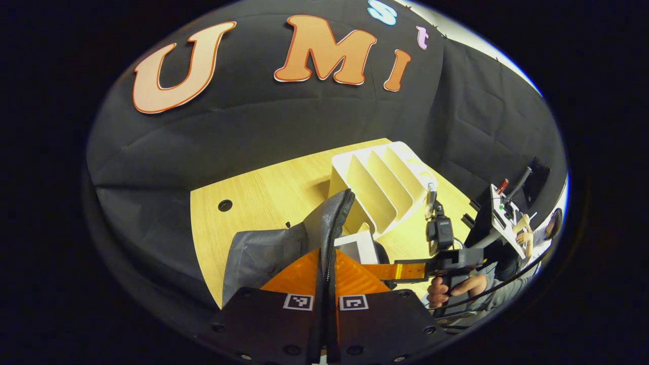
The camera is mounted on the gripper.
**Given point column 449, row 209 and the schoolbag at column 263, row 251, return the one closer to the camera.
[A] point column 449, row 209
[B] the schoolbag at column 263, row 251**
[B]

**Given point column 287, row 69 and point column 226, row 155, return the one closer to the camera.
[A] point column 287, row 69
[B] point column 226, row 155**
[A]

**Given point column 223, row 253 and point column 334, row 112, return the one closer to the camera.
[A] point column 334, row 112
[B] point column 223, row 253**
[B]

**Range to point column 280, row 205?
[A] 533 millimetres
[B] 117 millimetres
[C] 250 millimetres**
[A]

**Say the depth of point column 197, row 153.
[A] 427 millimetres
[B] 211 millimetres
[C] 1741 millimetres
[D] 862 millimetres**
[A]

